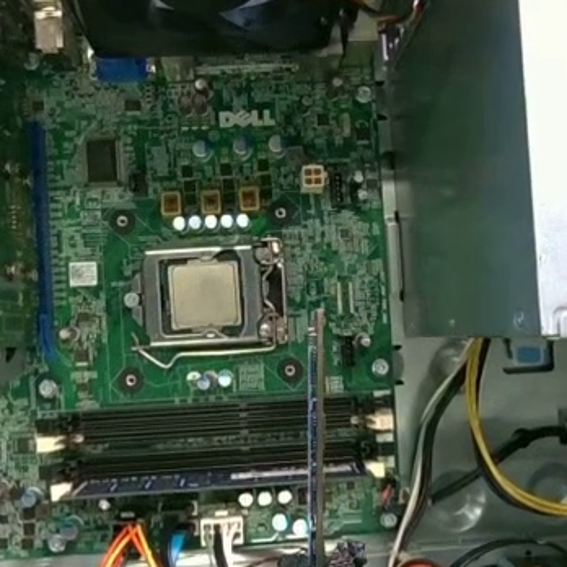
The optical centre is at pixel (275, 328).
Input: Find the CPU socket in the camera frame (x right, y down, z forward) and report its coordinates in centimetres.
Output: (-3.3, -1.5, 30.1)
